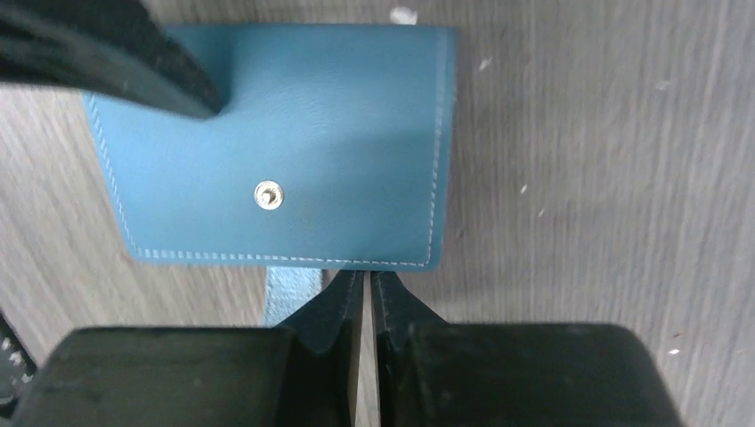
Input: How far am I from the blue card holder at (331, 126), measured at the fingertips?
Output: 6.2 cm
